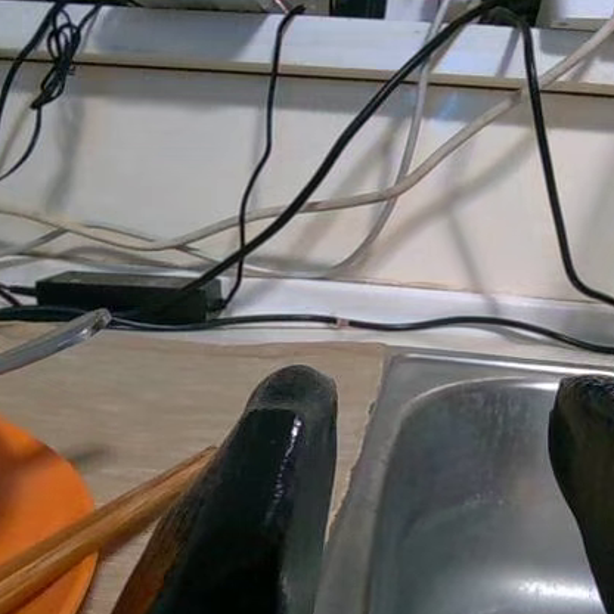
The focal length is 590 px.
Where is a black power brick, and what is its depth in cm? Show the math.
Position in the image: (129, 294)
Edge pixels: (35, 291), (219, 303)
Size in pixels = √((219 - 35)² + (303 - 291)²) = 184 px
Actual size ≈ 14.3 cm
Distance from the camera = focal length × actual size / size in pixels = 590 × 14.3 / 184 = 45.9 cm
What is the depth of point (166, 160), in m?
0.496
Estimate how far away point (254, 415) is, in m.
0.078
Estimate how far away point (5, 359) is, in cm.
15.8
